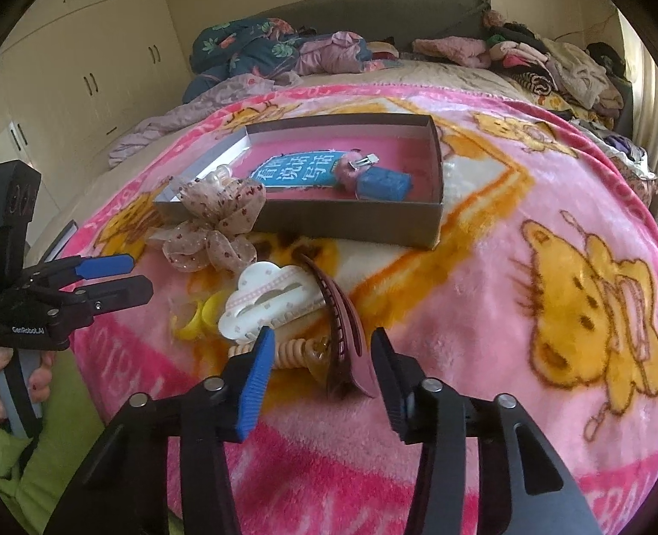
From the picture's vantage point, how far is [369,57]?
3.241 feet

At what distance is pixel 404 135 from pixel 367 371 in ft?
1.041

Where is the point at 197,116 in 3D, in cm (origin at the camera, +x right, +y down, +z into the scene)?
(-51.6, -59.9, 82.4)

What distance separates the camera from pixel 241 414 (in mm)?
65

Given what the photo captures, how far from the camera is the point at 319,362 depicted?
14.4cm

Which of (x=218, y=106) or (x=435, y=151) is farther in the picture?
(x=218, y=106)

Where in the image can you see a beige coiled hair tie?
[290,351]

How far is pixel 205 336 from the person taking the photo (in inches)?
7.10

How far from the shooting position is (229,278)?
0.676 feet

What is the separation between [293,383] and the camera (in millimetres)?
151

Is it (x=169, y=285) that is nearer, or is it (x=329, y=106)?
(x=169, y=285)

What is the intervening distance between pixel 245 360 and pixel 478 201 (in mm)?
233

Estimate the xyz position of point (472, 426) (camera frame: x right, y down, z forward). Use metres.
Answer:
(0.045, 0.049, 0.062)

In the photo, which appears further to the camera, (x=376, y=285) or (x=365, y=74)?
(x=365, y=74)

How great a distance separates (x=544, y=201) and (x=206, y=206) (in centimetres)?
33.1

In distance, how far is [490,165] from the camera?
0.260 meters

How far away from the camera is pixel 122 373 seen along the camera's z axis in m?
0.171

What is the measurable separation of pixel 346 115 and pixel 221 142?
0.191 meters
